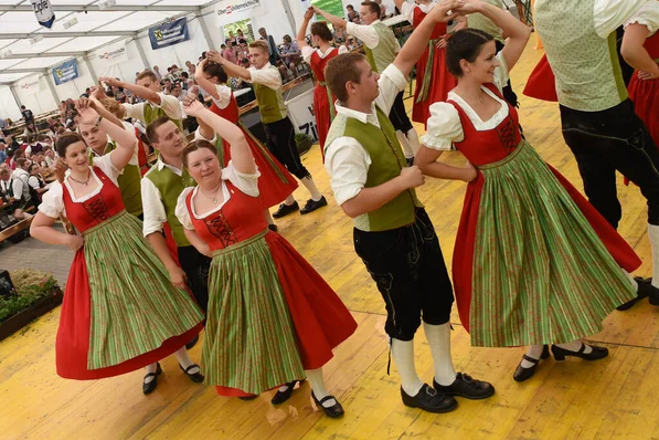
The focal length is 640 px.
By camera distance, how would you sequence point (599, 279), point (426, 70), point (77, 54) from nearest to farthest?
1. point (599, 279)
2. point (426, 70)
3. point (77, 54)

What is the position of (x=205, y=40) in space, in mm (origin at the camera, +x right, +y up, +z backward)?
(-3024, 4388, -15620)

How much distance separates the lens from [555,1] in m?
2.16

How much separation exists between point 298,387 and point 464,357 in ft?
2.50

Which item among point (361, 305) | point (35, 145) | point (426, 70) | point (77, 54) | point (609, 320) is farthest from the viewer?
point (77, 54)

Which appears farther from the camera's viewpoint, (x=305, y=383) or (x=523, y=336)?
(x=305, y=383)

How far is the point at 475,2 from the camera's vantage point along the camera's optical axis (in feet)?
6.80

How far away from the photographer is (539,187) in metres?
2.11

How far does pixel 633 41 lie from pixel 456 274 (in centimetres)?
100

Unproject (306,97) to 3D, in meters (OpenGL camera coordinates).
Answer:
(-0.27, 1.43, -7.50)

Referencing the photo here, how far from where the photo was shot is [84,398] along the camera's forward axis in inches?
136

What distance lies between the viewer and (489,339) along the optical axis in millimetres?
2177

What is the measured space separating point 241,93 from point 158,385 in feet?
19.6

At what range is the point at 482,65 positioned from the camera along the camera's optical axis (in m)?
2.02

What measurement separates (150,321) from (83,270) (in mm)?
430

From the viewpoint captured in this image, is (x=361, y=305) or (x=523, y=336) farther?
(x=361, y=305)

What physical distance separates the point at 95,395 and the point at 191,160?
173 centimetres

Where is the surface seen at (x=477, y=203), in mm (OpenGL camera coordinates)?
(498, 54, -2150)

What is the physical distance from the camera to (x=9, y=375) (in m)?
4.10

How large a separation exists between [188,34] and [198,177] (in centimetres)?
1460

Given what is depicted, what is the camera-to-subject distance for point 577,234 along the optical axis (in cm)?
212

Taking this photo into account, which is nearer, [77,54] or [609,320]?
[609,320]

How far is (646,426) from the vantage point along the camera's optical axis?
192 cm
